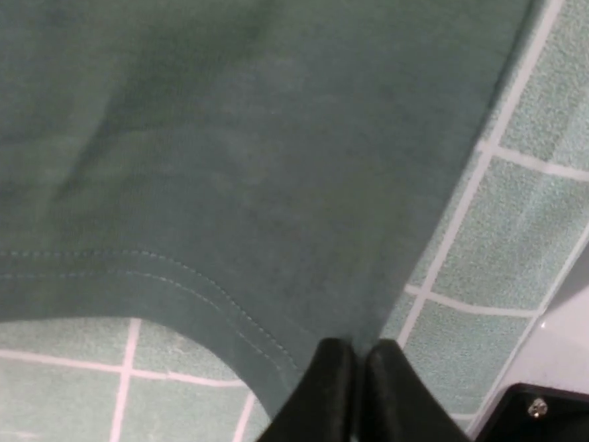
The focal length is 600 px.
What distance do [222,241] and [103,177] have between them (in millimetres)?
33

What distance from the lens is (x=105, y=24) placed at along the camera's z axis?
0.437 ft

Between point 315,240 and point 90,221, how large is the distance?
0.058m

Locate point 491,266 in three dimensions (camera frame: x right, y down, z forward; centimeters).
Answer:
(5.6, 1.3, 16.7)

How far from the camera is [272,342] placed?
171 mm

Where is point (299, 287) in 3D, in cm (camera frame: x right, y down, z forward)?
(0.1, 1.8, 16.2)

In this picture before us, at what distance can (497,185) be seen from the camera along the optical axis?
0.154 m

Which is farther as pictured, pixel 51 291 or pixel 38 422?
pixel 38 422

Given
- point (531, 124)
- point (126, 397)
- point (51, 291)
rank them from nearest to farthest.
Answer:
1. point (531, 124)
2. point (51, 291)
3. point (126, 397)

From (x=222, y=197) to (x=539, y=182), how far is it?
83 mm

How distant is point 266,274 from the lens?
0.163 meters

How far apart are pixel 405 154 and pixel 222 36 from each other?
2.01 inches

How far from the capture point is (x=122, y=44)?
135 mm

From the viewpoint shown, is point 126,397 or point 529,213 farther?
point 126,397

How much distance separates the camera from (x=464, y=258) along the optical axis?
0.166 metres

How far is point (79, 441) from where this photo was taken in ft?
0.650

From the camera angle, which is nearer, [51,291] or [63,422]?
[51,291]

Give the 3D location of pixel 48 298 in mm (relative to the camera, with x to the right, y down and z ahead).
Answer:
(-66, 21, 168)

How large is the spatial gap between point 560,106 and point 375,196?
50mm

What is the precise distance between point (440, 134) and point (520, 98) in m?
0.021

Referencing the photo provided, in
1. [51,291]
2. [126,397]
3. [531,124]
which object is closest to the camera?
[531,124]

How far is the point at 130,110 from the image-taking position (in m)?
0.144

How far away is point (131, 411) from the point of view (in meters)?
0.192
